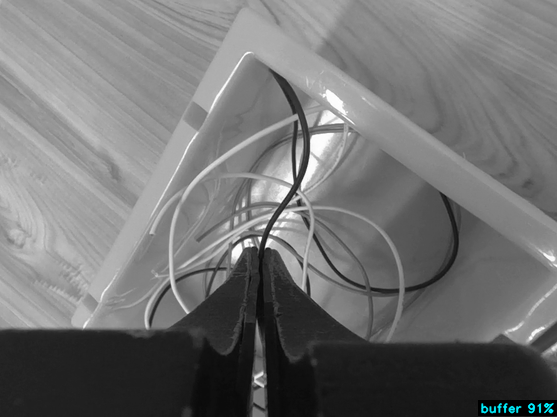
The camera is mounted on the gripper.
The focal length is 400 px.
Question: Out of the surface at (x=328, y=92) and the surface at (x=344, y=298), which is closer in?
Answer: The surface at (x=328, y=92).

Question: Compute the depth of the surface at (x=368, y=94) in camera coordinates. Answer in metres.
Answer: 0.110 meters.

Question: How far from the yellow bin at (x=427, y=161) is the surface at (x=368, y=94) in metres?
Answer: 0.024 meters.

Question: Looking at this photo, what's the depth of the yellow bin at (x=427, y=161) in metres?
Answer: 0.110 meters.

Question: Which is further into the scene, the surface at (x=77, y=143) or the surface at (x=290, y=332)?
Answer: The surface at (x=77, y=143).

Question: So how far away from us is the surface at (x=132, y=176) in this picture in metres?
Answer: 0.229 meters.

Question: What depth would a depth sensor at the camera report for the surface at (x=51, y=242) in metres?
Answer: 0.260 meters.

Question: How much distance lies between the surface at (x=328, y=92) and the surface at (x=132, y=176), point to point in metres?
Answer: 0.153 meters.

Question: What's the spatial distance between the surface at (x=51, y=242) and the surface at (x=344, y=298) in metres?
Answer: 0.196 meters.

